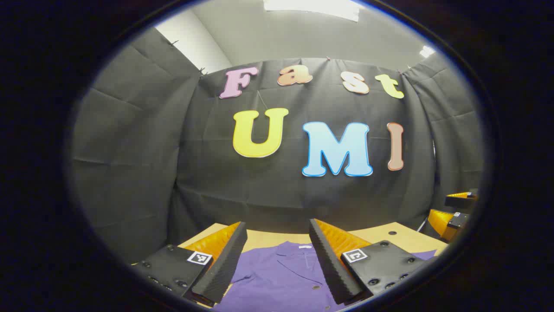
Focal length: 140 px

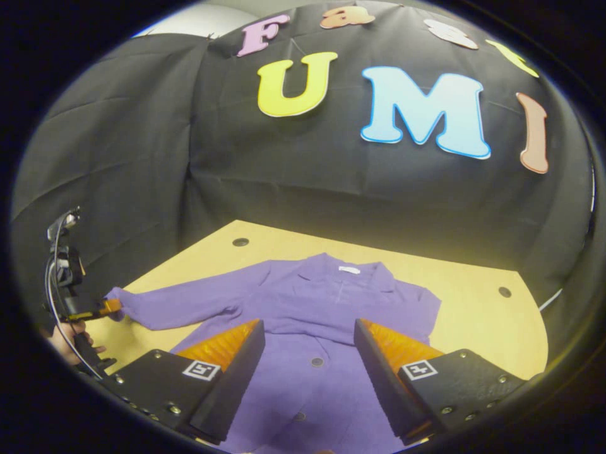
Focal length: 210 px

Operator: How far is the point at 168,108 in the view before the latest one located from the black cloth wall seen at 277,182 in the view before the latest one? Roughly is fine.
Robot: 1000 millimeters
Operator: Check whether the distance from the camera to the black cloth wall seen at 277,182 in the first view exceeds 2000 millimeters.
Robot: no
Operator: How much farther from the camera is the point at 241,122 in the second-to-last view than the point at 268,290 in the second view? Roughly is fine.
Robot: 342 millimeters
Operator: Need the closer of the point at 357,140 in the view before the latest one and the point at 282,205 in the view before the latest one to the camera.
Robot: the point at 357,140 in the view before the latest one
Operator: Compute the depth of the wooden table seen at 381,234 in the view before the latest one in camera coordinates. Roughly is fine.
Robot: 380 millimeters
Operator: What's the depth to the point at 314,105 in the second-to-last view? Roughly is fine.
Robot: 714 millimeters
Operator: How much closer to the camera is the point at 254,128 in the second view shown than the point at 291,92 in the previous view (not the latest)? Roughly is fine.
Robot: 151 millimeters
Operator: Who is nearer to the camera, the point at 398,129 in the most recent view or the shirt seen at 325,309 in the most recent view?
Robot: the shirt seen at 325,309 in the most recent view
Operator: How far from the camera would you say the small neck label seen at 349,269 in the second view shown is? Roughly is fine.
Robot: 469 millimeters
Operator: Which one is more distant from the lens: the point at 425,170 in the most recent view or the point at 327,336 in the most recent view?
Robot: the point at 425,170 in the most recent view
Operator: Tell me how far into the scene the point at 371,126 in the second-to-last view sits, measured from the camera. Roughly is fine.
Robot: 591 millimeters
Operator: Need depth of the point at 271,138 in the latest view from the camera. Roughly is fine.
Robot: 612 millimeters
